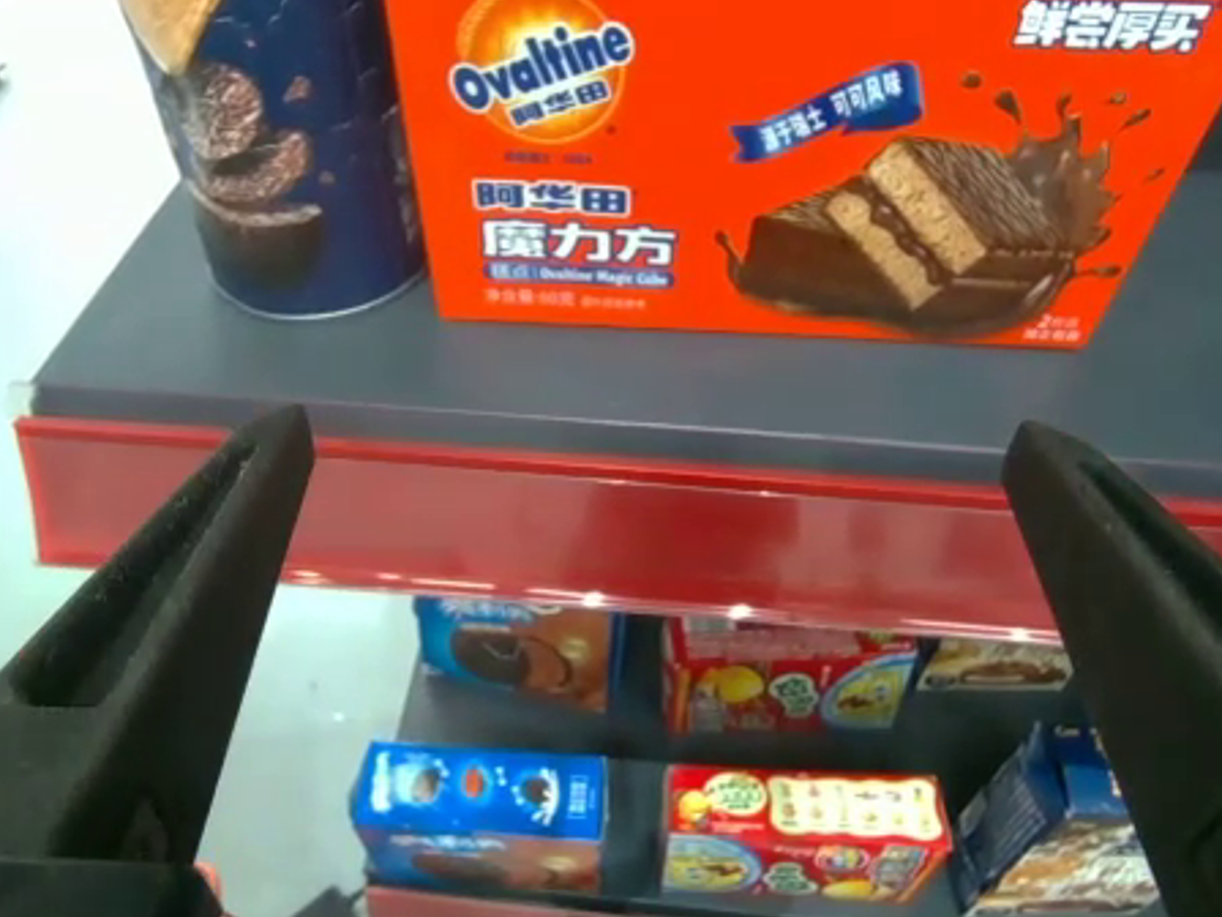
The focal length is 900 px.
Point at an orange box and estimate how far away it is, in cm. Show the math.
Pixel: (868, 167)
Edges: (415, 171), (1182, 171)
Size in the image = 1182 - 415 = 767 px
Real size: about 17.7 cm
Depth = focal length * real size / size in the image = 900 * 17.7 / 767 = 20.8 cm
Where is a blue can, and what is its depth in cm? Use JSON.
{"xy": [268, 64], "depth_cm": 20.1}
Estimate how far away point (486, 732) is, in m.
0.599
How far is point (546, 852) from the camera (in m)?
0.488
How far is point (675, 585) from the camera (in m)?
0.234
